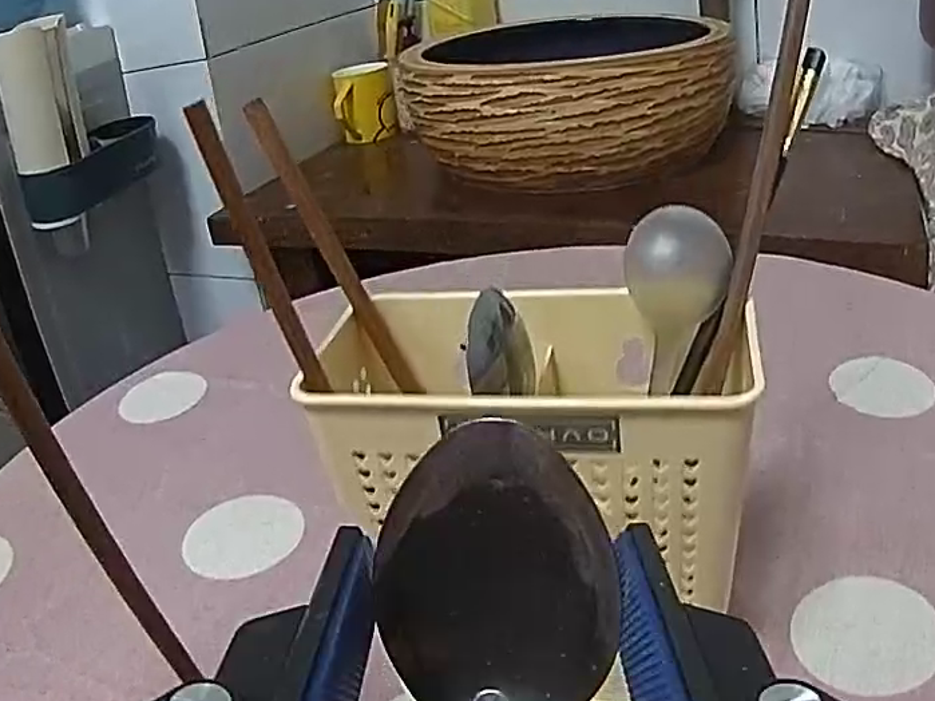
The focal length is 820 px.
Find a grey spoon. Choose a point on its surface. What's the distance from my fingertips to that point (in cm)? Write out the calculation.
Where the fingertips would meet: pixel (501, 566), depth ≈ 12.9 cm
Grey spoon: pixel (676, 265), depth ≈ 26.8 cm
Forward = object depth - fingertip depth = 26.8 - 12.9 = 13.9 cm
Right of the fingertips ≈ 5.9 cm
Down from the fingertips ≈ -6.1 cm
Straight-line distance = √(forward² + right² + down²) = √(13.9² + 5.9² + (-6.1)²) = 16.3 cm
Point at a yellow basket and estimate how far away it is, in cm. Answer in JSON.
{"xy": [666, 466], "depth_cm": 23.4}
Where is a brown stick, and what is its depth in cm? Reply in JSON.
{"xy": [767, 185], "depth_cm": 25.8}
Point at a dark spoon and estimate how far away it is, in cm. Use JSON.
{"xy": [502, 345], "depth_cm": 24.9}
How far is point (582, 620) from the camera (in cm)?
10.9
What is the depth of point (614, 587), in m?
0.111
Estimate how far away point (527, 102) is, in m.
0.768
